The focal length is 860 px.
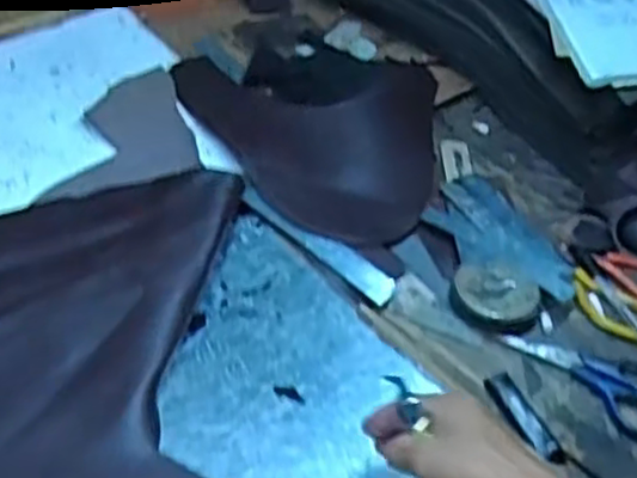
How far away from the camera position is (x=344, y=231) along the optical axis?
0.81m

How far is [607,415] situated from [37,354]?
454 mm

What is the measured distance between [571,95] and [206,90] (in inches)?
14.65

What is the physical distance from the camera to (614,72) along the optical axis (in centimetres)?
83.4

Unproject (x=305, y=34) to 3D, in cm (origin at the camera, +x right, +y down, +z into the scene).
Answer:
(-1.6, -25.4, 106.0)

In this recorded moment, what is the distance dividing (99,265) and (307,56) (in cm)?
42.6

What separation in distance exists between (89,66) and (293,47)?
254mm

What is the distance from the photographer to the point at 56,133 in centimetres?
83.4

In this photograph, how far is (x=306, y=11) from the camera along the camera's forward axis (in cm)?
106.9

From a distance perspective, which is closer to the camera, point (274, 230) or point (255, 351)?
point (255, 351)

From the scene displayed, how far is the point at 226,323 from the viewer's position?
2.340ft

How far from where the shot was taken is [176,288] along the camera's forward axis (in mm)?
696

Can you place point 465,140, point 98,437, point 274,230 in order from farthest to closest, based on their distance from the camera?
1. point 465,140
2. point 274,230
3. point 98,437

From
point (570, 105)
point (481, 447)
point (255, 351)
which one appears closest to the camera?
point (481, 447)

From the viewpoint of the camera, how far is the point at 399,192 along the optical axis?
84.2cm

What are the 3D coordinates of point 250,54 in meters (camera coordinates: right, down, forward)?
(-0.079, -0.215, 0.997)

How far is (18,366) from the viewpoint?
25.88 inches

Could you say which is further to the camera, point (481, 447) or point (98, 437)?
point (98, 437)

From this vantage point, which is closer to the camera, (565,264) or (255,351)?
(255,351)

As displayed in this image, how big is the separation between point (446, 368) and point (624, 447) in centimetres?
15.0

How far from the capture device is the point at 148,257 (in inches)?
28.10

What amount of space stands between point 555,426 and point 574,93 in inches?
14.17

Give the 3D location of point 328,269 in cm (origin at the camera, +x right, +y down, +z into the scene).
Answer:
(0.9, 2.7, 76.5)
